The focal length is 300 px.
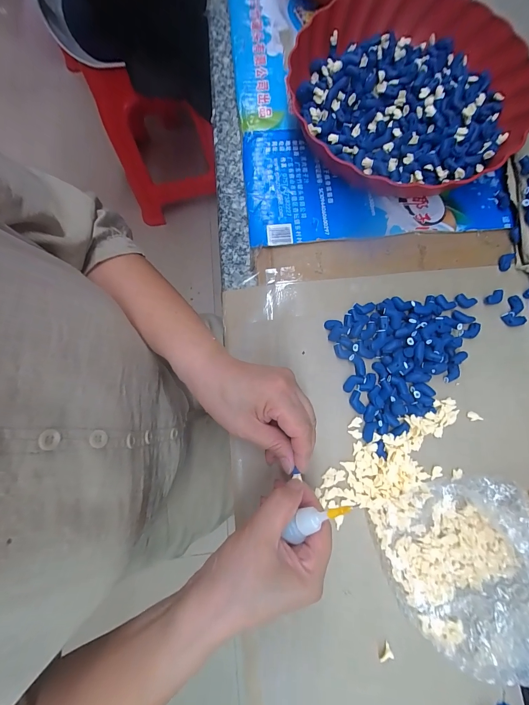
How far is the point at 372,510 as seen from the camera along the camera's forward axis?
0.255 metres

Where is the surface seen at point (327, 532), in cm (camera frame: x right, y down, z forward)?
(4.8, 13.3, 22.0)

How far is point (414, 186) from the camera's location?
268mm

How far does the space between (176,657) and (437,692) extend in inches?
8.28

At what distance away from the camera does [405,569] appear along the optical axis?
0.800 feet

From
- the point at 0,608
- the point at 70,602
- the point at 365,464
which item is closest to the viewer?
the point at 0,608

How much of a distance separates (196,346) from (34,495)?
13.7 cm

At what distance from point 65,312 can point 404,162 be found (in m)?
0.339

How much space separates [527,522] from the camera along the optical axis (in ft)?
0.674

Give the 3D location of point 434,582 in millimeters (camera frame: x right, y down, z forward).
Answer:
(139, 187, 238)

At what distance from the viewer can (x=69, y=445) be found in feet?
0.633

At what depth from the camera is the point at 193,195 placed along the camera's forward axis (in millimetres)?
1113

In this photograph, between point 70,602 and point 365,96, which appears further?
point 365,96

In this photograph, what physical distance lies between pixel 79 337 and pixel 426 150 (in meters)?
0.359

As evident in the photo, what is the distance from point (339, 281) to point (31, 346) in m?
0.254

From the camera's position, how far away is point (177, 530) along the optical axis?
398 mm

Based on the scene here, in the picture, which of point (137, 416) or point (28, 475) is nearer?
point (28, 475)

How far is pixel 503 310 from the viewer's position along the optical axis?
0.291 m

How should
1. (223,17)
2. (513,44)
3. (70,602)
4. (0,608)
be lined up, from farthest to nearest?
(223,17) → (513,44) → (70,602) → (0,608)

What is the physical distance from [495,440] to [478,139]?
0.308 m

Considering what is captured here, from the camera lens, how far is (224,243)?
0.325 metres

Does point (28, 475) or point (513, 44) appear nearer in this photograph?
point (28, 475)

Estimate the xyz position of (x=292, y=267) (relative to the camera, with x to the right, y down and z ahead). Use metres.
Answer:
(0.030, -0.088, 0.308)
